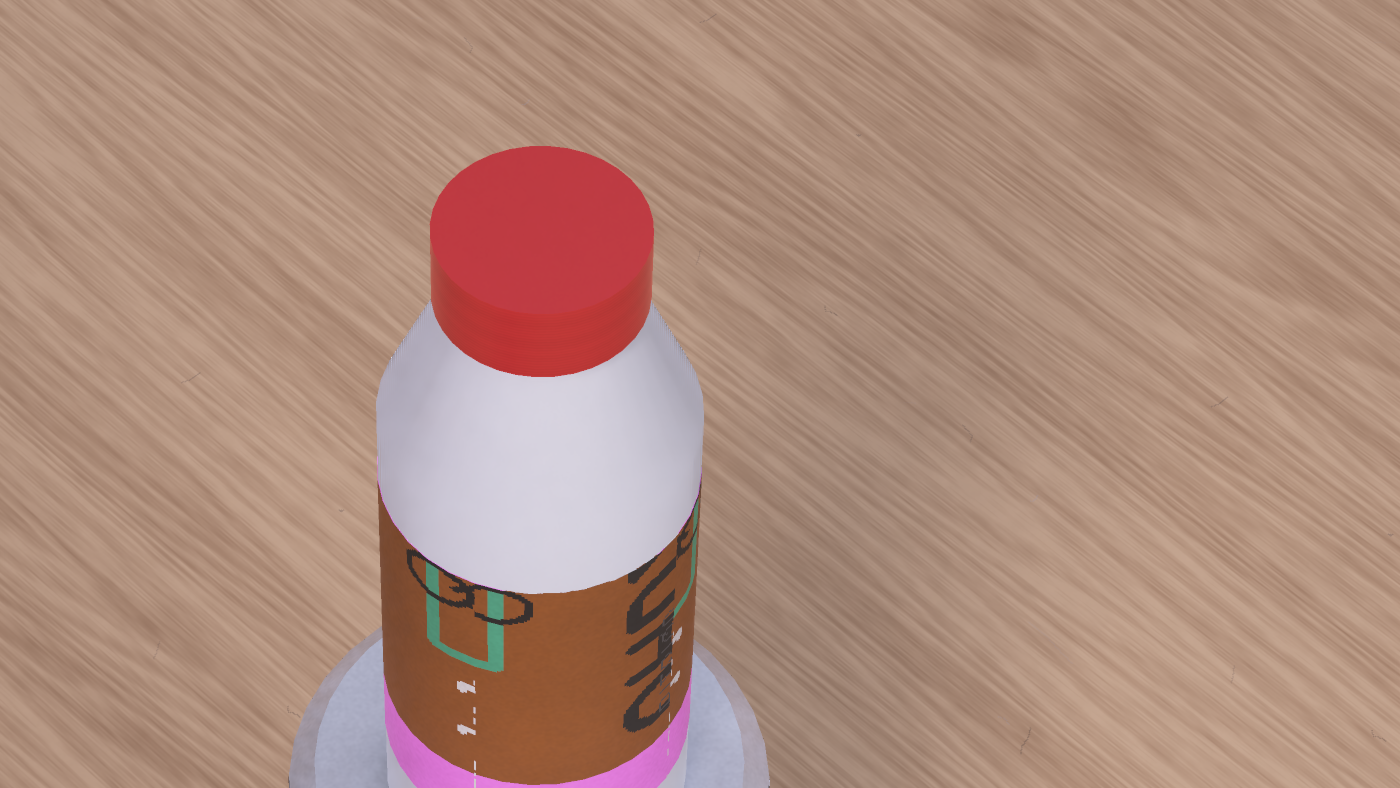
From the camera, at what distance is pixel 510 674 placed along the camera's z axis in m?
0.69

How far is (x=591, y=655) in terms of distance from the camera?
27.05 inches

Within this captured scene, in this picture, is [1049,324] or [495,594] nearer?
[495,594]

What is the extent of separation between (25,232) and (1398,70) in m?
0.32

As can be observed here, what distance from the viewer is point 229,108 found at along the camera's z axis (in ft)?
3.71

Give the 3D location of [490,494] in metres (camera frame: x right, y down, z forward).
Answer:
(-0.029, 0.014, 0.662)

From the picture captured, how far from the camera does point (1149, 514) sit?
1.06 metres

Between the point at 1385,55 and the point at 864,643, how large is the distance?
0.22 metres

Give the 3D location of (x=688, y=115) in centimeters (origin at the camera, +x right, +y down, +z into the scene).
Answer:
(-0.3, -6.5, 113.2)

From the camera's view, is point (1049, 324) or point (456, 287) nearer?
point (456, 287)

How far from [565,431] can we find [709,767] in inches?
4.16

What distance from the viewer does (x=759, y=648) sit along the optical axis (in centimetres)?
103.5

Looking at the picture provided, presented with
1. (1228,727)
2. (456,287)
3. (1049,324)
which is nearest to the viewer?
(456,287)

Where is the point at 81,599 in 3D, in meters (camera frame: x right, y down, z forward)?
(-0.132, 0.044, 1.037)

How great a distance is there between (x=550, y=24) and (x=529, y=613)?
48.7cm

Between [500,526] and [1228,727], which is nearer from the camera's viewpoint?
[500,526]

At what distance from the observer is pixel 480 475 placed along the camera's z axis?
0.66 m

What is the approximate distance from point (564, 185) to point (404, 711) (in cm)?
9.8

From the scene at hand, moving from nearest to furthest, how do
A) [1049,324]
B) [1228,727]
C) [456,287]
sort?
[456,287] < [1228,727] < [1049,324]

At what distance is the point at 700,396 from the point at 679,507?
1.6 centimetres

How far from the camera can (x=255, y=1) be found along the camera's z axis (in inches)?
45.33

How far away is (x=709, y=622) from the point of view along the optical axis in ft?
3.41

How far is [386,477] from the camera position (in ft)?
2.22
